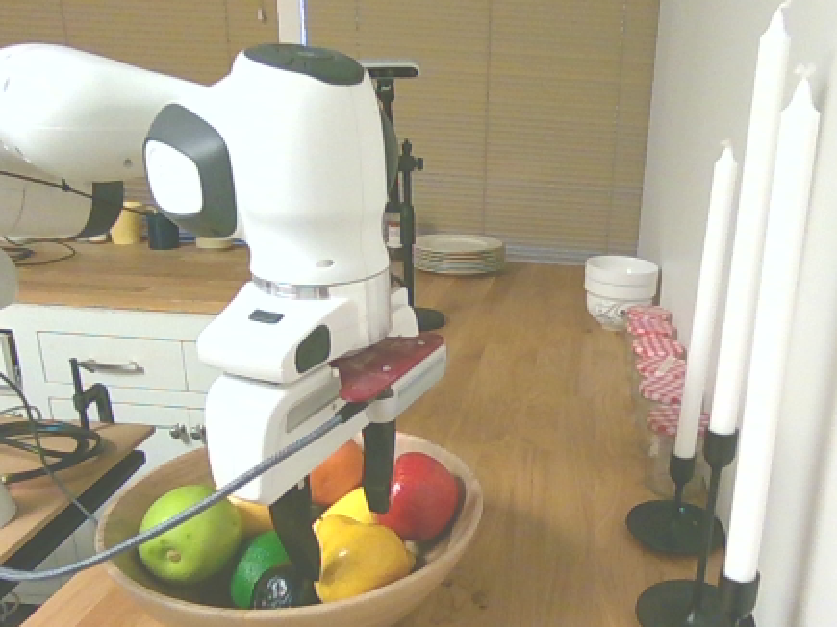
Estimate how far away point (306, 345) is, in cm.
44.0
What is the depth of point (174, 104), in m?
0.47
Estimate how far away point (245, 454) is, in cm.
43.6
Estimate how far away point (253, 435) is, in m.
0.43
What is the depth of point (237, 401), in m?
0.43
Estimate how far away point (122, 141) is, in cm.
61.5
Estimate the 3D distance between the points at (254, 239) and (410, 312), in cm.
14.2
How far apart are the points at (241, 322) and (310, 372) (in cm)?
4.9
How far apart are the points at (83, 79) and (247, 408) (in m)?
0.35
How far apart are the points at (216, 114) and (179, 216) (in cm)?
6.9
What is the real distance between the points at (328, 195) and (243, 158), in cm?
5.4
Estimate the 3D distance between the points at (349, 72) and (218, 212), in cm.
11.6
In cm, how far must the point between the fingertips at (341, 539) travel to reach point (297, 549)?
5.9
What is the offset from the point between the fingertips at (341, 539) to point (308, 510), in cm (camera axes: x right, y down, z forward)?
-0.6, -3.6, -6.7
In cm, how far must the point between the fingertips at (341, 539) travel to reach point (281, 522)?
7.6
